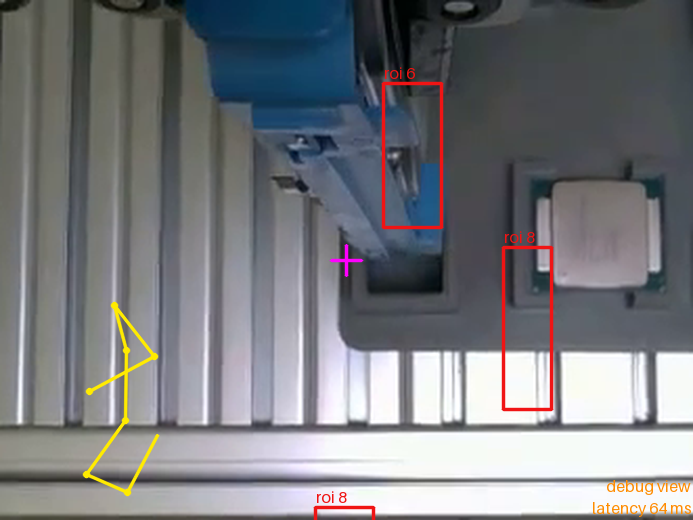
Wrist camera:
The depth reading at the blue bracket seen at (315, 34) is 4.1 inches.
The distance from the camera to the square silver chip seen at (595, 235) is 12.4 inches.
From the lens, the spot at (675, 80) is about 13.2 inches away.
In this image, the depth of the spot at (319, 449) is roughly 13.3 inches.
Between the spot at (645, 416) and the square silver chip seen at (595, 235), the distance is 3.1 inches.
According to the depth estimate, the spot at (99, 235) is 14.2 inches from the camera.
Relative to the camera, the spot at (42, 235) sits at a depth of 14.3 inches.
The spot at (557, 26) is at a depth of 13.5 inches.
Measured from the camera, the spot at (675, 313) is 12.6 inches away.
